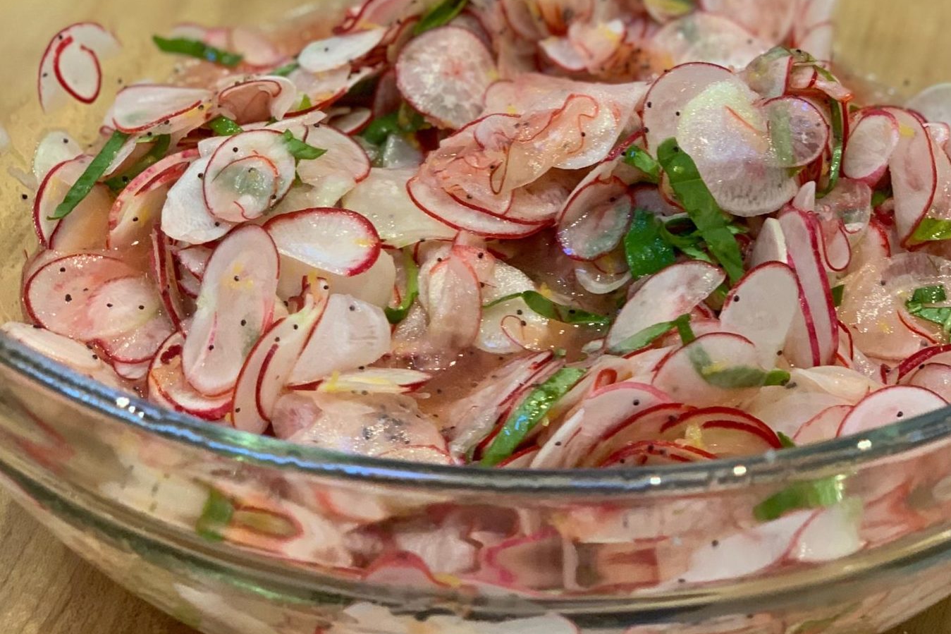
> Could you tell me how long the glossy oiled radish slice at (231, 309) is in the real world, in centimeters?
Roughly 3.2 centimeters
